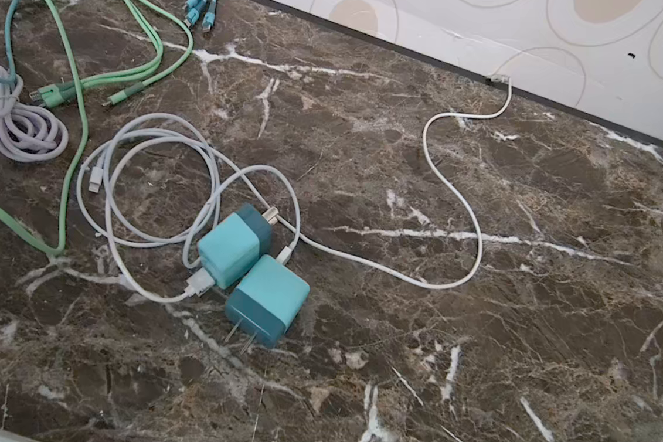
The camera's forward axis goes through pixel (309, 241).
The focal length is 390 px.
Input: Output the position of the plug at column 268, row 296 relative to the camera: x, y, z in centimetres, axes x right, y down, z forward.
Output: (-2.9, 3.1, 25.6)
